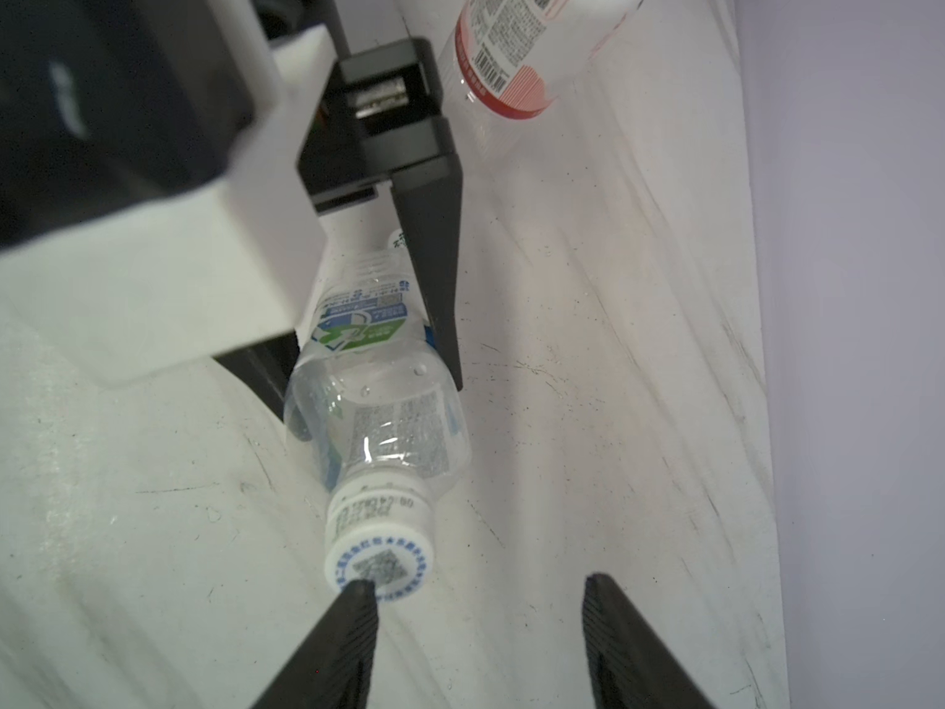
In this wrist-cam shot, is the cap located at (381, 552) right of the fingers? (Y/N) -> N
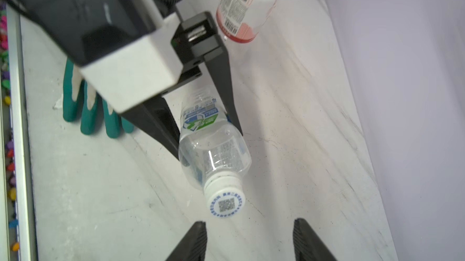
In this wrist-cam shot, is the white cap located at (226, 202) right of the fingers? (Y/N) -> N
